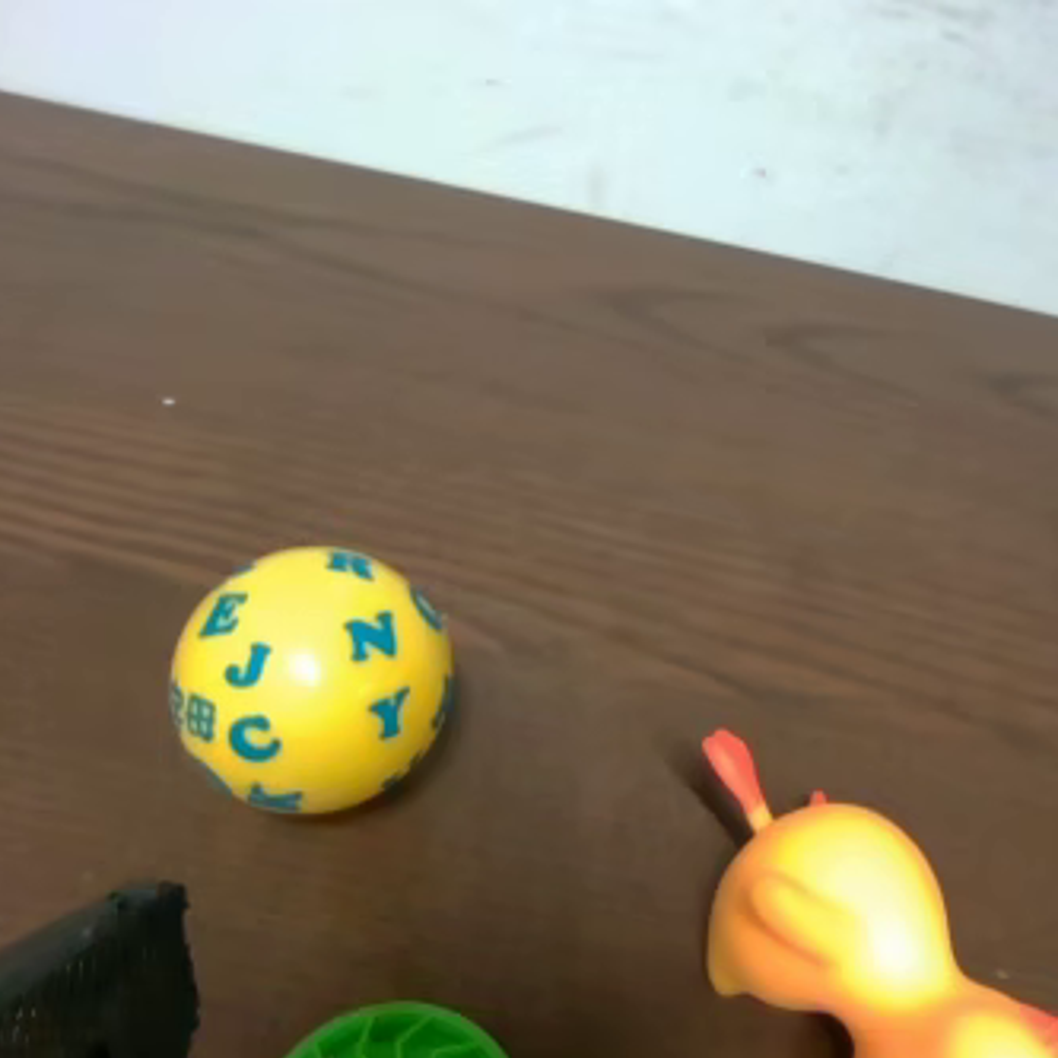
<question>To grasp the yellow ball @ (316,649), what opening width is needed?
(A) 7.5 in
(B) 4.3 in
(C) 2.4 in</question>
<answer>C</answer>
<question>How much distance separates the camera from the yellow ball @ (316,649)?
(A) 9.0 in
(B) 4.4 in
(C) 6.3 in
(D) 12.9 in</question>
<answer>A</answer>
